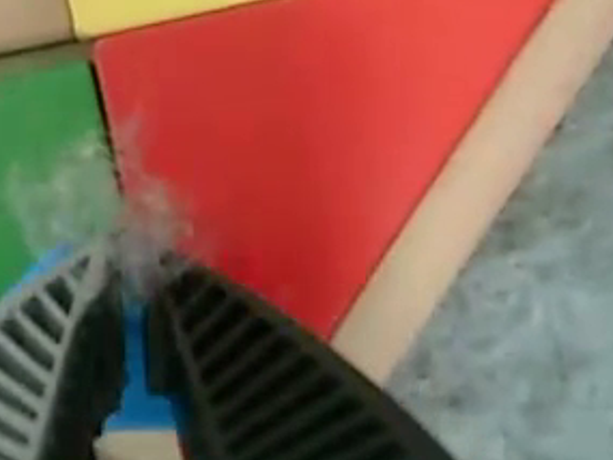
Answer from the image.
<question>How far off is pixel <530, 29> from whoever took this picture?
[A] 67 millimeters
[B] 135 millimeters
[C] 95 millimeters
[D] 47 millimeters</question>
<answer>B</answer>
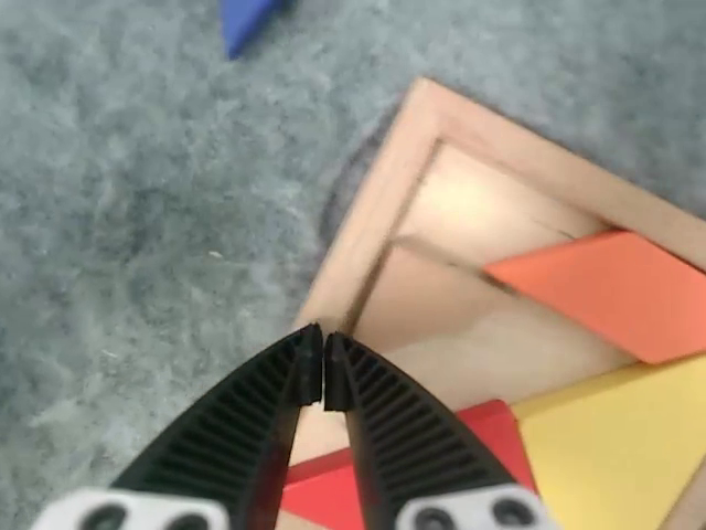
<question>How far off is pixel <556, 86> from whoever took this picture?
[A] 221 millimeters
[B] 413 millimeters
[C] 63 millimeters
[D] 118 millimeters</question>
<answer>D</answer>
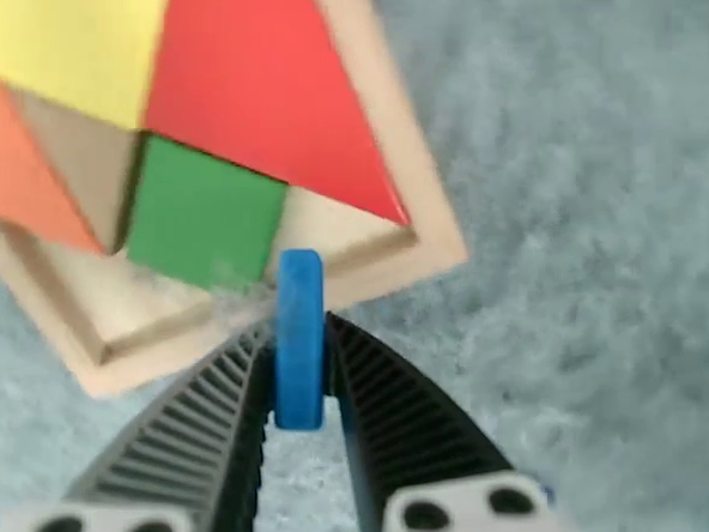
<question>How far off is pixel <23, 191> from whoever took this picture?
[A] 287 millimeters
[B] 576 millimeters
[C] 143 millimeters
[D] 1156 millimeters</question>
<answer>C</answer>
